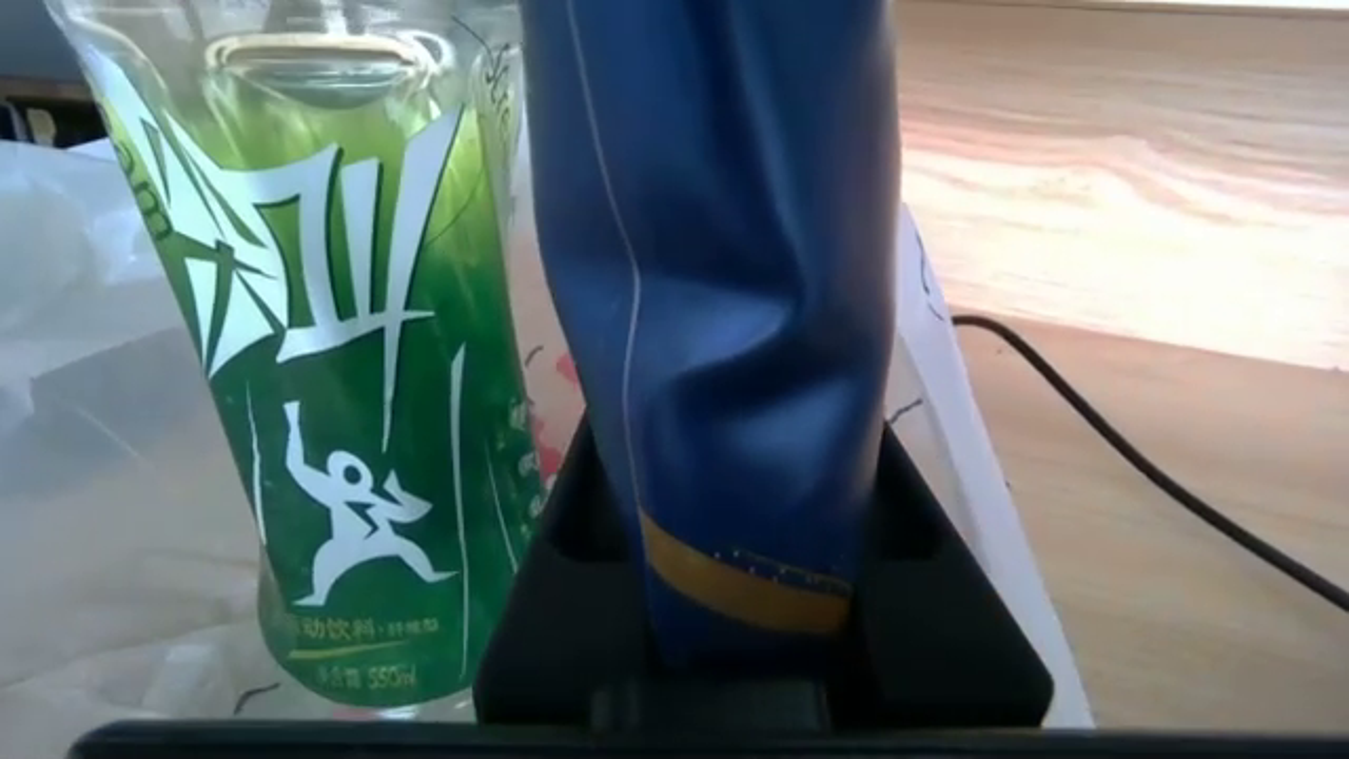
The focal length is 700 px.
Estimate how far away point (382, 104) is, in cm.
10.5
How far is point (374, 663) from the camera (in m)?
0.159
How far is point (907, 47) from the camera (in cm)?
39.4
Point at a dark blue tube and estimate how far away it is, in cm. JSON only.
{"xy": [713, 125], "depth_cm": 4.8}
